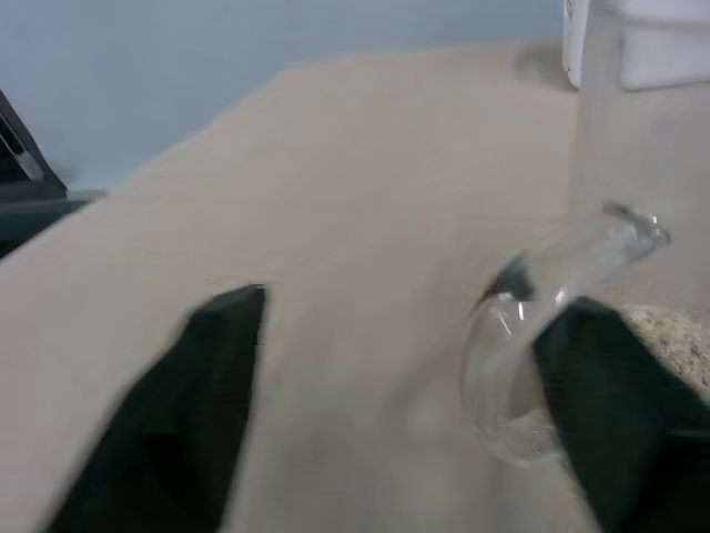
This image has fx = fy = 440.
Seen from the camera, of the spot at (402, 218) and the spot at (595, 324) the further one is the spot at (402, 218).
From the viewpoint of this photo, the spot at (317, 223) is 0.262m away.
A string stretched from the spot at (423, 469) to the spot at (402, 218) would measure 0.151m.
A string stretched from the spot at (409, 458) to the spot at (397, 415) would measure 0.015m.
Taking depth into account, the spot at (317, 223) and the spot at (367, 443) are 0.152m apart.
The z-distance from the camera to the spot at (397, 415) is 0.143m.
The camera is separated from the spot at (409, 458) by 0.131m.
